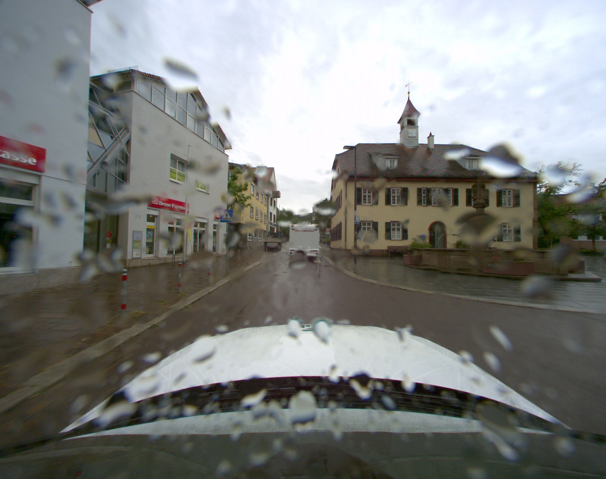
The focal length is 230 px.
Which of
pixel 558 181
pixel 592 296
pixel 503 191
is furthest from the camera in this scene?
pixel 558 181

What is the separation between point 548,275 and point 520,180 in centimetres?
1637

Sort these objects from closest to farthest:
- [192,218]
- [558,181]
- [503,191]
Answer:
1. [192,218]
2. [503,191]
3. [558,181]

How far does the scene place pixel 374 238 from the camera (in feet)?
66.8

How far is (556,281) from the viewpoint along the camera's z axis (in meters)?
7.97

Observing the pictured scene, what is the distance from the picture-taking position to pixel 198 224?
53.3 ft

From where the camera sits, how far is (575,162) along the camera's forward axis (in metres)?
24.4

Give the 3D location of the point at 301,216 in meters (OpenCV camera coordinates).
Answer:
(-0.39, -1.56, 16.38)

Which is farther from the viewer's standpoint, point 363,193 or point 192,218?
point 363,193

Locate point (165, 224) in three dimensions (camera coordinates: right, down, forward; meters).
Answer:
(-8.20, -0.76, 13.15)

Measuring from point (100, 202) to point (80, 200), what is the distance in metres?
3.97

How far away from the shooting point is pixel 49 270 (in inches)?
256

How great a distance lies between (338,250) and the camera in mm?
23017

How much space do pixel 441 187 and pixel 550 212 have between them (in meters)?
18.4

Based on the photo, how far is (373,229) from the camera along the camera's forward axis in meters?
20.3

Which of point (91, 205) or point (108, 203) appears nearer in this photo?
point (91, 205)

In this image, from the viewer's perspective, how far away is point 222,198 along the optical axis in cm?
1854

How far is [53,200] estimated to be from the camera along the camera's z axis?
656 centimetres

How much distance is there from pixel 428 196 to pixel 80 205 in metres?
22.5

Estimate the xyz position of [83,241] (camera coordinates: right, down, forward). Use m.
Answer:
(-7.14, 0.09, 7.25)

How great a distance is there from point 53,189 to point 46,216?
810 millimetres

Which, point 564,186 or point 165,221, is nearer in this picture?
point 165,221

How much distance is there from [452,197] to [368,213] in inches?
304
